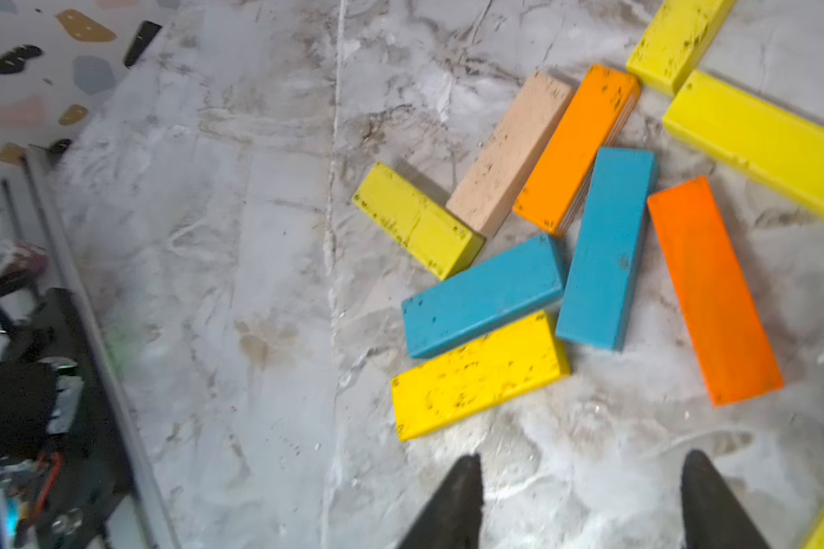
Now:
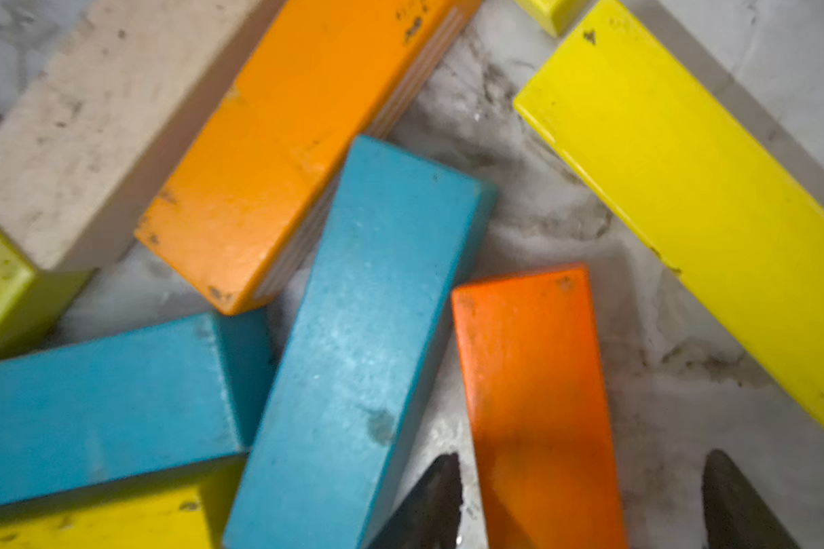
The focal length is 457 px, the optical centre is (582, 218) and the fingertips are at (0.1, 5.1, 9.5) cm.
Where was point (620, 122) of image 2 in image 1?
[708, 113]
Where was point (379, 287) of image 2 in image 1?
[614, 207]
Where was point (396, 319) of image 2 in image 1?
[623, 217]
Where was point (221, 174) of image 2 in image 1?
[546, 176]
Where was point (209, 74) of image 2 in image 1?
[539, 142]
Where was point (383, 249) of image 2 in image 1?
[615, 188]
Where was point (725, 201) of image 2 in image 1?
[762, 130]
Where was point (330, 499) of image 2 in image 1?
[604, 299]
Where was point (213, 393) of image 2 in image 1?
[549, 264]
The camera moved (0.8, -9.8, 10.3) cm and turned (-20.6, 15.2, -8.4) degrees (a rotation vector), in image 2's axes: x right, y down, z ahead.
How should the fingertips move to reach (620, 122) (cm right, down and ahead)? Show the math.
Match in image 1: (708, 113)
Lens distortion: small
Corrected for the turn = (708, 113) rotated by (20.6, -15.2, 8.4) degrees = (621, -61)
Parallax in y = -61 − 122 = -183 px
Pixels from centre = -61 − 218 = -279 px
Depth = (focal length × move down − pixels from centre × move ahead) / parallax = (457 × (-9.8) − (-279) × 10.3) / (-183) = (-4478.6 − (-2873.7)) / (-183) = -1604.9 / (-183) = 8.8 cm
Right of the camera ≈ 0.7 cm
Down from the camera ≈ -1.7 cm
From the fingertips = (right, down, depth) − fingertips = (0.7, -1.7, 8.8) − (0.1, 5.1, 9.5) = (0.6, -6.8, -0.7) cm
Would the fingertips close on that exact spot? no
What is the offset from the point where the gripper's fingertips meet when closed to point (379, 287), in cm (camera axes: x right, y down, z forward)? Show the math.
Match in image 1: (614, 207)
Lens distortion: small
Corrected for the turn = (614, 207) rotated by (20.6, -15.2, 8.4) degrees = (503, 27)
Parallax in y = 27 − 287 = -260 px
Pixels from centre = 27 − 218 = -191 px
Depth = (focal length × move down − pixels from centre × move ahead) / parallax = (457 × (-9.8) − (-191) × 10.3) / (-260) = (-4478.6 − (-1967.3)) / (-260) = -2511.3 / (-260) = 9.7 cm
Right of the camera ≈ -4.3 cm
Down from the camera ≈ 1.3 cm
From the fingertips = (right, down, depth) − fingertips = (-4.3, 1.3, 9.7) − (0.1, 5.1, 9.5) = (-4.4, -3.8, 0.2) cm
Would the fingertips close on that exact spot? no
